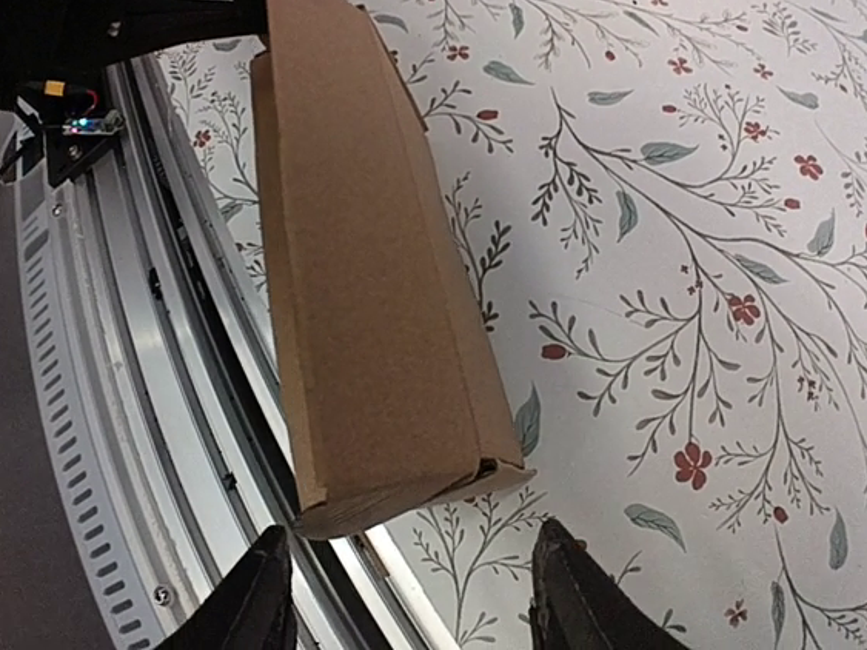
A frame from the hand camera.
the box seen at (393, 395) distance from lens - 0.125 m
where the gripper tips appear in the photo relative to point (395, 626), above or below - above
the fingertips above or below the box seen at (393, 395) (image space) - below
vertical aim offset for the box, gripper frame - 0.009 m up
